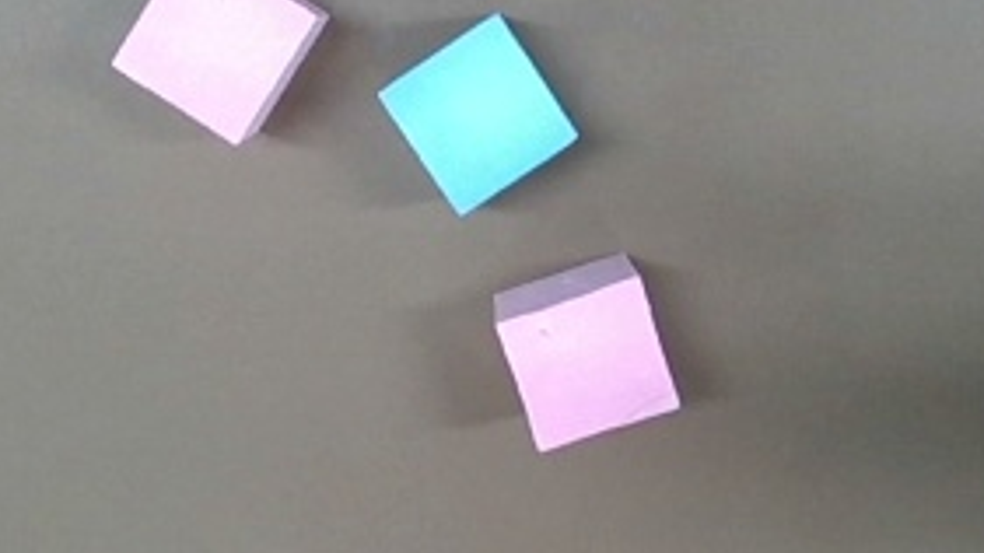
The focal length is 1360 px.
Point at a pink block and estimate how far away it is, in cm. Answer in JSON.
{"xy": [583, 341], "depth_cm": 56.8}
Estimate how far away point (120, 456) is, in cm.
63.6
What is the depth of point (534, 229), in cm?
61.9
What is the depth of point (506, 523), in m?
0.64
